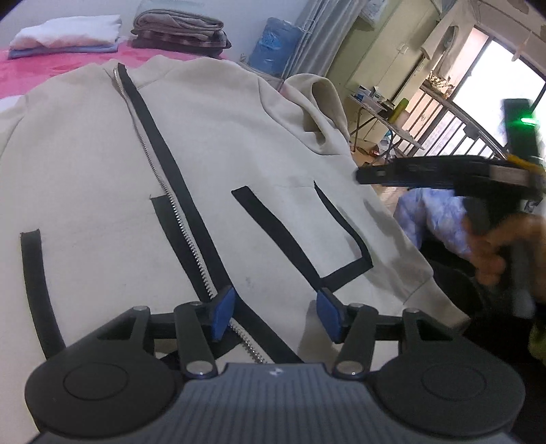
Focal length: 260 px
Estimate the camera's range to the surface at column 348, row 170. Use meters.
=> 0.320 m
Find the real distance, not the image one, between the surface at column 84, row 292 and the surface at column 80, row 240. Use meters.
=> 0.034 m
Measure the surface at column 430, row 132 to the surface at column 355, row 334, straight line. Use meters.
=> 3.079 m
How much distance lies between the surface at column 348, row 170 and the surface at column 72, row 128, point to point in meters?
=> 0.329 m
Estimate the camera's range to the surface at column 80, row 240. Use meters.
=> 0.124 m
